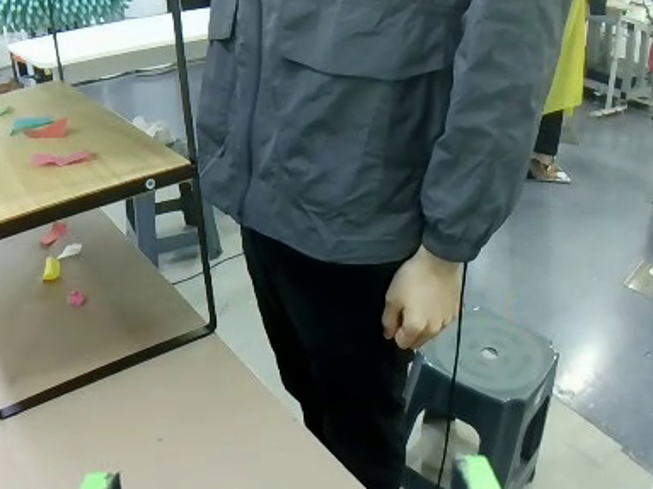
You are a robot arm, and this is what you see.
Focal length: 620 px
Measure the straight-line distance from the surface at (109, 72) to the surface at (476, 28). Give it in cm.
about 149.0 centimetres

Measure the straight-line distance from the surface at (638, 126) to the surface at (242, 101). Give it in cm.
about 384.2 centimetres

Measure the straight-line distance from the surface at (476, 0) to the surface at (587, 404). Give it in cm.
about 139.3 centimetres

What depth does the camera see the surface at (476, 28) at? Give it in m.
about 0.528 metres

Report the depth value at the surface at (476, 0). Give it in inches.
about 20.7 inches

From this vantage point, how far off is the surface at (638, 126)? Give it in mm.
about 3773 millimetres

